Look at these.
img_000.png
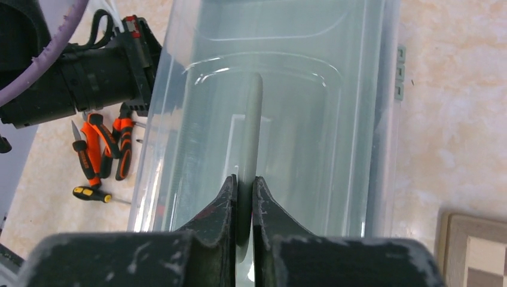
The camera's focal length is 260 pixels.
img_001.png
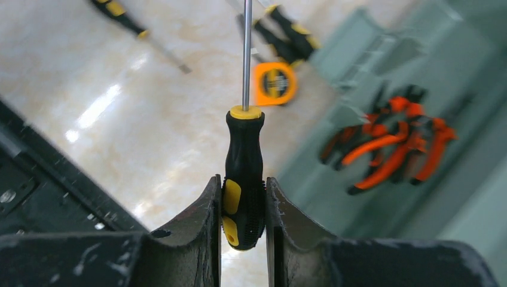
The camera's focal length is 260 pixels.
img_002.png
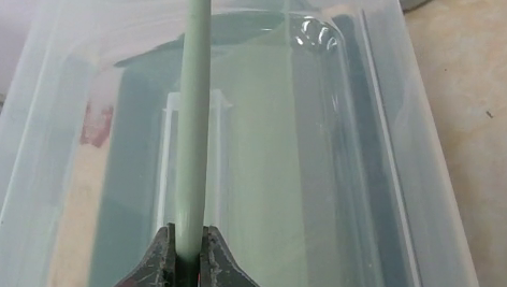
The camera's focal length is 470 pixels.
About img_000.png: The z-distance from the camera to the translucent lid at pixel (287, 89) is 11 inches.
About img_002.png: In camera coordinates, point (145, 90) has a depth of 8 inches.
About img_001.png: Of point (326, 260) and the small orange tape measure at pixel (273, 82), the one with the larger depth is the small orange tape measure at pixel (273, 82).
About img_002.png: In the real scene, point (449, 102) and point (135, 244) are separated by 13 inches, point to point.
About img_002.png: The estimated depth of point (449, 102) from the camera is 17 inches.
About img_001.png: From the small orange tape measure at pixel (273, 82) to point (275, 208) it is 11 inches.
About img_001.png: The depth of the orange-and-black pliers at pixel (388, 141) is 14 inches.
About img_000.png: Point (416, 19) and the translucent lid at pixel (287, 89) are 10 inches apart.
